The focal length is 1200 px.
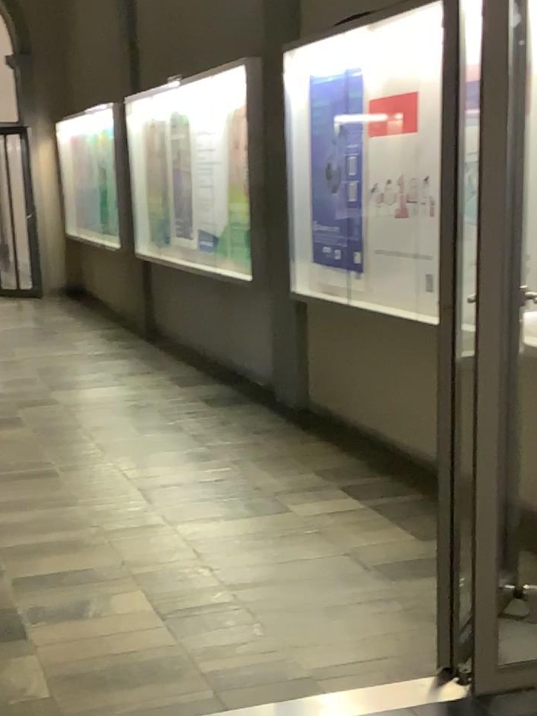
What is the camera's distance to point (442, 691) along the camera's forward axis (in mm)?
3419

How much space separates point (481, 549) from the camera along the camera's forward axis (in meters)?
3.37

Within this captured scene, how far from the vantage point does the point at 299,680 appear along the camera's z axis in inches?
139

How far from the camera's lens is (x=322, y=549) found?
478 cm

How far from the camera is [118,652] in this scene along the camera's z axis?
12.4 ft

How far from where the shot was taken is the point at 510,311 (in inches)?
128
